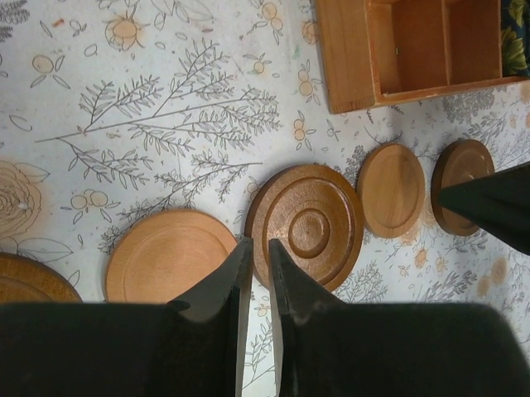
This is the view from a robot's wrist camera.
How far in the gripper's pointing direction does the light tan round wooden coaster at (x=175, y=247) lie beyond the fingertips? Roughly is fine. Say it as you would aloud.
Three centimetres.

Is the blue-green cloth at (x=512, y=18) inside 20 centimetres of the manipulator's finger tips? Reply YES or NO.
NO.

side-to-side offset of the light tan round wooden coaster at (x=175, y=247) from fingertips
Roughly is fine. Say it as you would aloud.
Left five centimetres.

